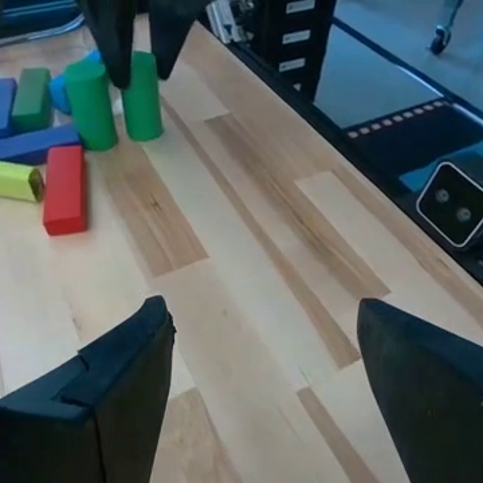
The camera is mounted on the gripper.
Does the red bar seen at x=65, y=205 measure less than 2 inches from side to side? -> yes
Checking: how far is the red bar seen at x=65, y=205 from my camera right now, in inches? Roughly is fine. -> It's 11 inches away.
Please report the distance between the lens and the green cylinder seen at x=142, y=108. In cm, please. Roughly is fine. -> I'd estimate 32 centimetres.
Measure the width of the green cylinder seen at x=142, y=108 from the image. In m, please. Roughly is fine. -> Just about 0.03 metres.
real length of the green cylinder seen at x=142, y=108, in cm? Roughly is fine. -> Probably 6 centimetres.
